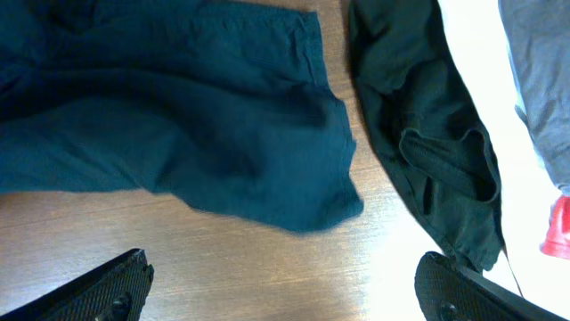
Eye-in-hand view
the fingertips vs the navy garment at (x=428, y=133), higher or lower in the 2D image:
lower
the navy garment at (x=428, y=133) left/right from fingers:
right 13.4 centimeters
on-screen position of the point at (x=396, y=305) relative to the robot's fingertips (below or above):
below
